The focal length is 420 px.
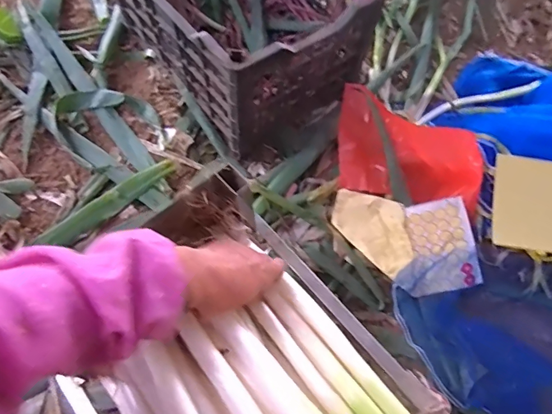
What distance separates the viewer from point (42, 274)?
0.998ft

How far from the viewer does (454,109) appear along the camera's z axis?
2.867ft

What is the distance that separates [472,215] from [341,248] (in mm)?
245

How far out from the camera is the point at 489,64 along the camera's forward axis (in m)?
0.981

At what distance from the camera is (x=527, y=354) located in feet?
2.283

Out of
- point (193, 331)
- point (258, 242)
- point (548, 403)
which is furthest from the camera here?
point (548, 403)

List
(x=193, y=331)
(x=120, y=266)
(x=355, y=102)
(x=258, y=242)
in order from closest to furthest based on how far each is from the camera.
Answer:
1. (x=120, y=266)
2. (x=193, y=331)
3. (x=258, y=242)
4. (x=355, y=102)

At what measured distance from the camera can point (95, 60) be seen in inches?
36.12

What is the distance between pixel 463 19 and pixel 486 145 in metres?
0.447

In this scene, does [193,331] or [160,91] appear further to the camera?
[160,91]

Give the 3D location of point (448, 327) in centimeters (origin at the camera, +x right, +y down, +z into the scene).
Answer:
(30.0, 21.0, 73.5)

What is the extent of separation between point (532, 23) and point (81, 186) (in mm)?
1117

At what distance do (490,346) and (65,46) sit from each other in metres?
1.032

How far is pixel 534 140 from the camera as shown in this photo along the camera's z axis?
79.2 centimetres

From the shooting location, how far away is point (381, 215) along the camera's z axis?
77.8cm

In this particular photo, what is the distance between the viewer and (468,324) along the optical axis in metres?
0.736

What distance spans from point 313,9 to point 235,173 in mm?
565

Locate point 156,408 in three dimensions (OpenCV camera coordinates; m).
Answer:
(-0.124, 0.208, 0.438)

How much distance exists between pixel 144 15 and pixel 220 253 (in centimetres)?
64.0

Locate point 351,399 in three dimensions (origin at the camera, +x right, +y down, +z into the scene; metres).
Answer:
(0.082, 0.208, 0.457)

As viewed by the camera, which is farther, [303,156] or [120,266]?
[303,156]

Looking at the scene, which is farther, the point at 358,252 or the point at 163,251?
the point at 358,252

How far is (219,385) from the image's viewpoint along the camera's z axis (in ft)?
1.430
